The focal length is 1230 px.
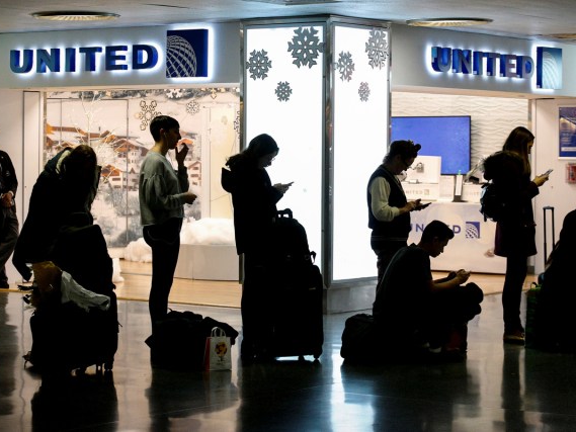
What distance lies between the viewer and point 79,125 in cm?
1588

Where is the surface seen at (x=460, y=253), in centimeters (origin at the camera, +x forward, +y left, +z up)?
(1498, -210, -46)

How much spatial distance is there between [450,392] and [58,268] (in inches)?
94.6

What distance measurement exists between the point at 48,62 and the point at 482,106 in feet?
18.5

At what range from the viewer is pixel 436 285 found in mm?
8199

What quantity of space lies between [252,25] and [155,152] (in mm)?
2816

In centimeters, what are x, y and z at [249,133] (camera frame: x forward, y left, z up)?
(1091, 34, 74)

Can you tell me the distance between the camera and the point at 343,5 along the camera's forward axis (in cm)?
996

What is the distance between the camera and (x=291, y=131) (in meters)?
10.8

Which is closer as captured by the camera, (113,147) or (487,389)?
(487,389)

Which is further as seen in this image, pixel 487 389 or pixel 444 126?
pixel 444 126

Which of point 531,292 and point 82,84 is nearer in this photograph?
point 531,292

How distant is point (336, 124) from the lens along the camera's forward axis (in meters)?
10.7

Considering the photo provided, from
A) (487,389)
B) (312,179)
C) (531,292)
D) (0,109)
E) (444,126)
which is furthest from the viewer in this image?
(444,126)

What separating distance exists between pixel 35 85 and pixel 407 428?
25.3ft

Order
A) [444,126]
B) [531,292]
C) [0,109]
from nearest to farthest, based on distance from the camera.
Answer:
1. [531,292]
2. [0,109]
3. [444,126]

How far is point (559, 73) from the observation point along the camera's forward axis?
1373cm

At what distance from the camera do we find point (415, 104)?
15736 mm

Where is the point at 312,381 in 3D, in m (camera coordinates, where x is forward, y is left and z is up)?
(7.39, -0.15, -1.00)

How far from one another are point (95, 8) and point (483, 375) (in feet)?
16.2

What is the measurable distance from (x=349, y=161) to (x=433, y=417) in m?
4.72

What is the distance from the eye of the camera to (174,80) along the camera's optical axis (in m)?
11.7

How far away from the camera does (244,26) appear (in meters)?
11.0
